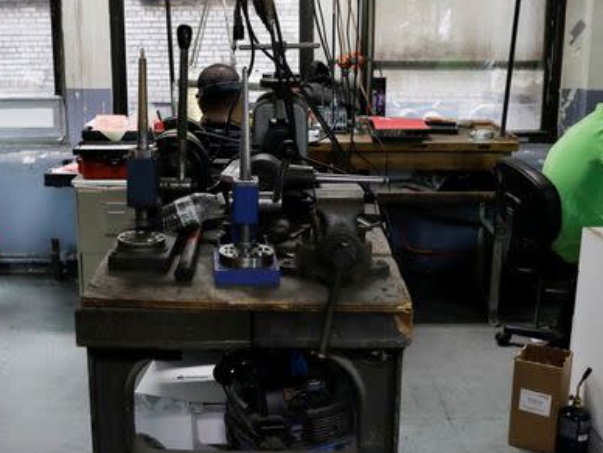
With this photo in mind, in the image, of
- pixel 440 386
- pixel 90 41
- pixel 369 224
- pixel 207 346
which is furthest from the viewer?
pixel 90 41

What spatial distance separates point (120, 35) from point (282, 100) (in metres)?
2.31

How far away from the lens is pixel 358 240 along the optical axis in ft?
6.33

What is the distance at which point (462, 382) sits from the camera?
3.52 m

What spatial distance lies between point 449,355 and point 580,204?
81cm

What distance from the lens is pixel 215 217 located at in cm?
233

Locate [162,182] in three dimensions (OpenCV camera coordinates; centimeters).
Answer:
(-35, -11, 220)

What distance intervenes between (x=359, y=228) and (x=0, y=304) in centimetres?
258

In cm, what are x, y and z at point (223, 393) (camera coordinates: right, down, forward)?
(-22, 47, 253)

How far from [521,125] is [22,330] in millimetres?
2809

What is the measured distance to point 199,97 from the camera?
3516mm

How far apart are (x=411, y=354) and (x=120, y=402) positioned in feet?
6.77

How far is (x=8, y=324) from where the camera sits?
3988mm

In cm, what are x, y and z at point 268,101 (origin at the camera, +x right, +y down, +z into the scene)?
(-11, -39, 277)

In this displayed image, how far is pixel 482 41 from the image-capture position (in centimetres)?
477

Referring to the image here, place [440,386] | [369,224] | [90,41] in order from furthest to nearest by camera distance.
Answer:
[90,41]
[440,386]
[369,224]

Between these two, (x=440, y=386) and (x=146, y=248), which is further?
(x=440, y=386)

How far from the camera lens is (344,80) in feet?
14.3

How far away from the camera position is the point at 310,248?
1.98 m

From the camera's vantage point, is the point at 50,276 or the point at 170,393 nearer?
the point at 170,393

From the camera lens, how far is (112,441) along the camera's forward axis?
1928 mm

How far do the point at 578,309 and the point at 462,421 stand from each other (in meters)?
0.56

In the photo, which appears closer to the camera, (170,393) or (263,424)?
(263,424)
